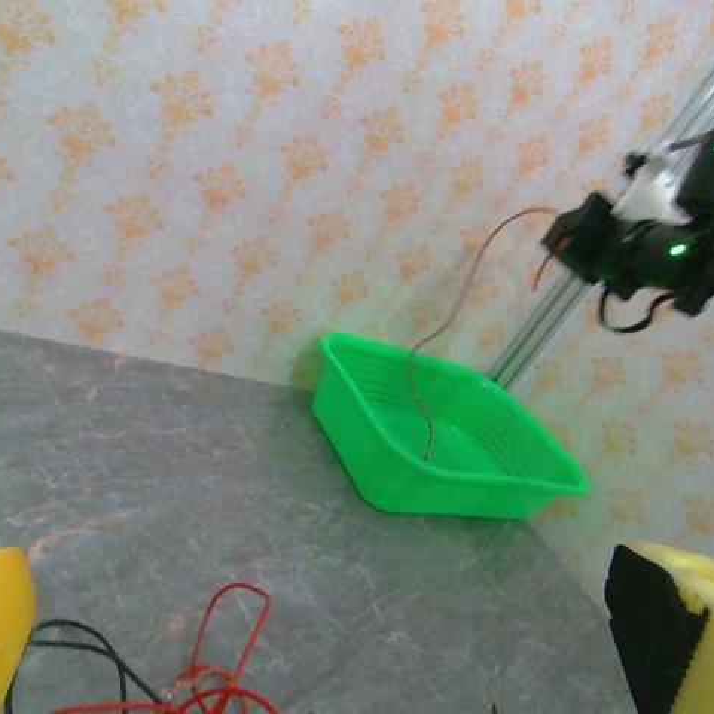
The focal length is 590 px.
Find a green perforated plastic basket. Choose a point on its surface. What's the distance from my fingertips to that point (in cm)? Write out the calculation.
Where the fingertips would meet: at (317, 575), depth ≈ 9.4 cm
Green perforated plastic basket: at (436, 482), depth ≈ 60.5 cm
Ahead = object depth - fingertip depth = 60.5 - 9.4 = 51.1 cm
Right of the fingertips ≈ 13.0 cm
Down from the fingertips ≈ 9.4 cm
Total distance = √(ahead² + right² + down²) = √(51.1² + 13.0² + 9.4²) = 53.6 cm
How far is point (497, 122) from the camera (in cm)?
68.9
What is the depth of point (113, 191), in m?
0.568
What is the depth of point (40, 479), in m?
0.466
